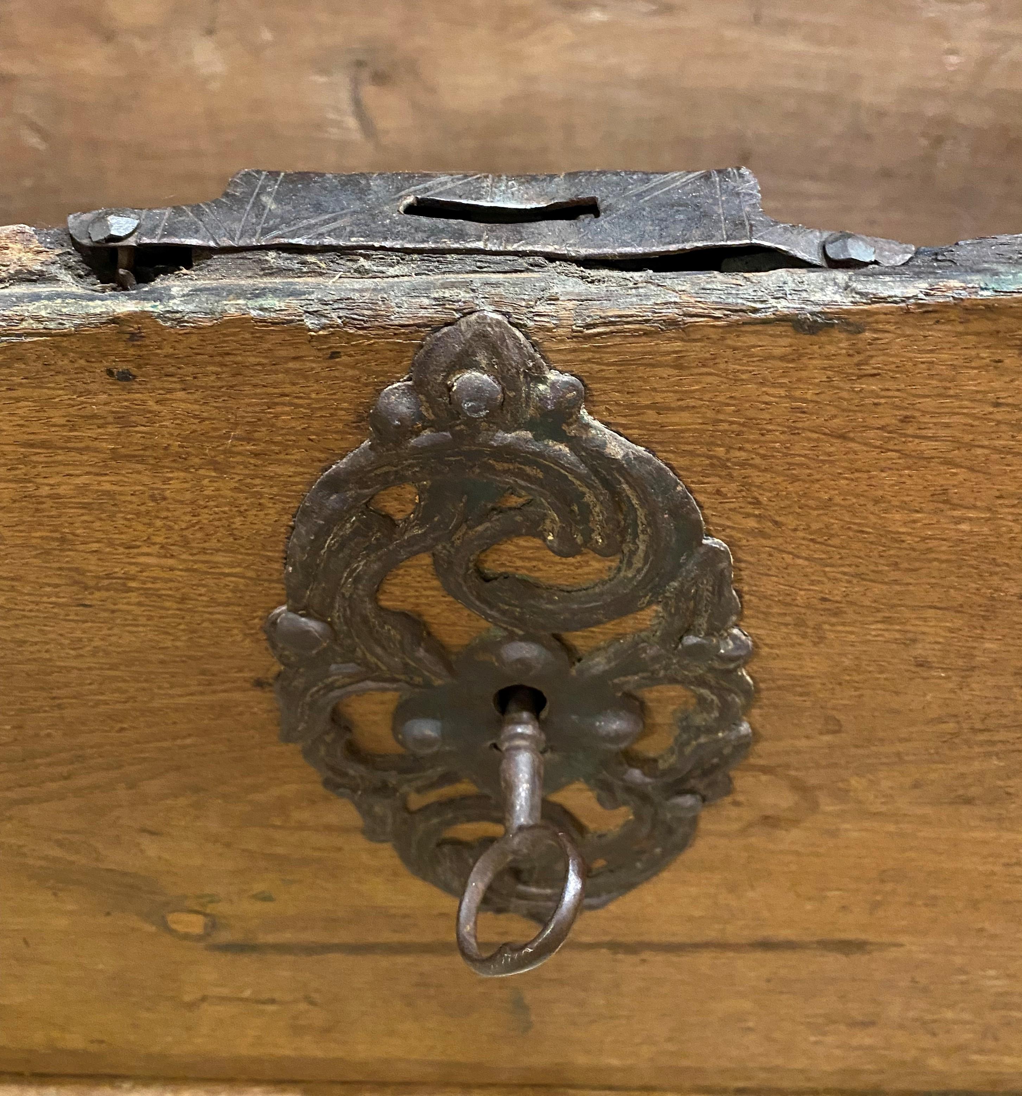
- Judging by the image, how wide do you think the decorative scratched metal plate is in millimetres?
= 137
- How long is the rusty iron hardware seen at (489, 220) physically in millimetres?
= 238
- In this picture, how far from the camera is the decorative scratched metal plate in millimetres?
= 491
